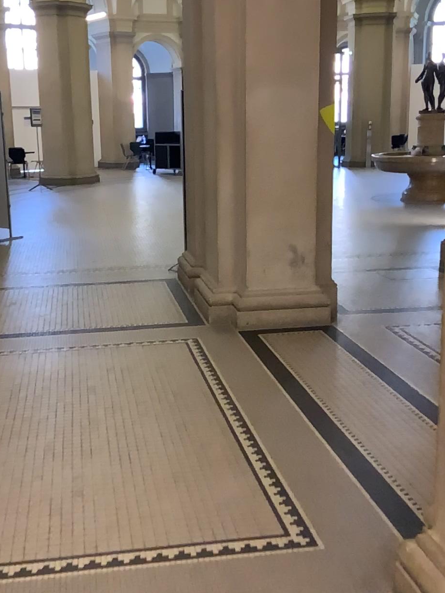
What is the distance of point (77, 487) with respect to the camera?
10.7 feet

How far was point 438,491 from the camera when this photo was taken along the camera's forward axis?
7.37ft

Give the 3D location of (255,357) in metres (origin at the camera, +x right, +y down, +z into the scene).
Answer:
(0.21, 0.39, 4.96)

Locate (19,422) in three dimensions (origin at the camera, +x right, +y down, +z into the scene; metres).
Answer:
(-1.04, 0.65, 3.94)

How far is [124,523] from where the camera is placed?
298cm

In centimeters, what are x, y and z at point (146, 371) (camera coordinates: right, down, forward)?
(-46, 46, 468)

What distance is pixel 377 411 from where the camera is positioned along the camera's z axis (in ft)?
13.4

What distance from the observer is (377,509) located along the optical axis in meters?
3.10

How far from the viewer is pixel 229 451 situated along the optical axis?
11.8 feet

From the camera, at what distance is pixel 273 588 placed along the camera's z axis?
2.58m

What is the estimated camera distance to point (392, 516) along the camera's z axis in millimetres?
3047

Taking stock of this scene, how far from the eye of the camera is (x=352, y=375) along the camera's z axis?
15.2 ft
